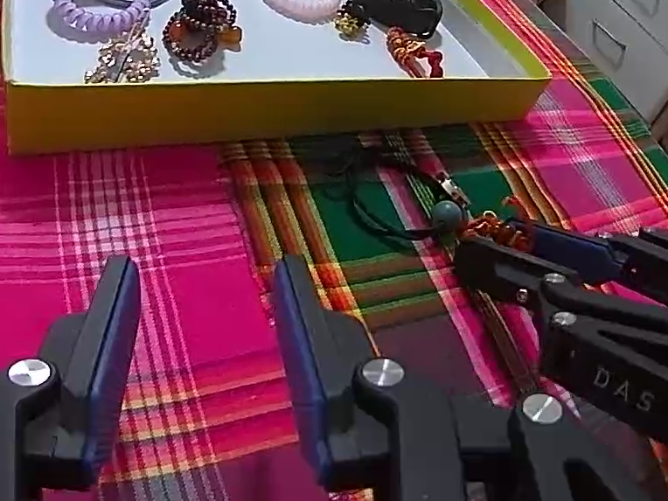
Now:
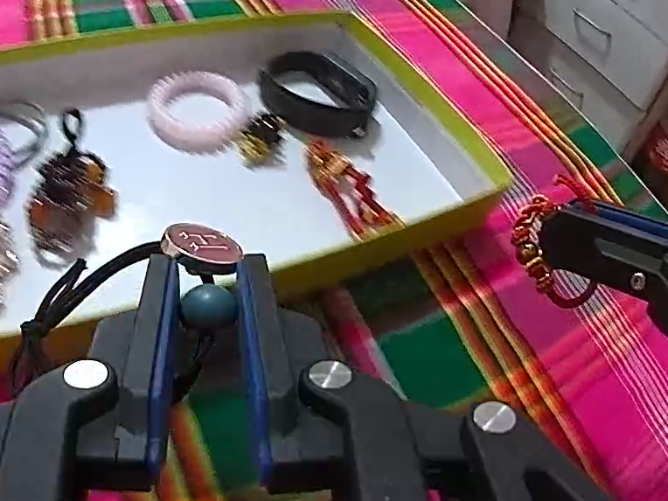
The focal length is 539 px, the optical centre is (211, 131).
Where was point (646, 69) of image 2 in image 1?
[655, 84]
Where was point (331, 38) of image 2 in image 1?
out of view
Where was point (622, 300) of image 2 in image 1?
[634, 204]
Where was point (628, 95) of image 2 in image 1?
[635, 106]
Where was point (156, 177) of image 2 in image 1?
[269, 31]
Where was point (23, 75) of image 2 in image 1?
out of view
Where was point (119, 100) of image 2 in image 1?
out of view
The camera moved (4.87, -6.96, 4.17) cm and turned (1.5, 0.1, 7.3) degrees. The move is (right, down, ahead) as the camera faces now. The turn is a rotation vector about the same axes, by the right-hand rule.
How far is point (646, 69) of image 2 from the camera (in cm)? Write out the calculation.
Match in image 1: (655, 84)
Lens distortion: too large to triangulate
Estimated depth: about 76.0 cm
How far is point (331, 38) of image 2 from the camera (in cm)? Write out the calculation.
Match in image 1: out of view, so can't triangulate
Estimated depth: about 31.9 cm
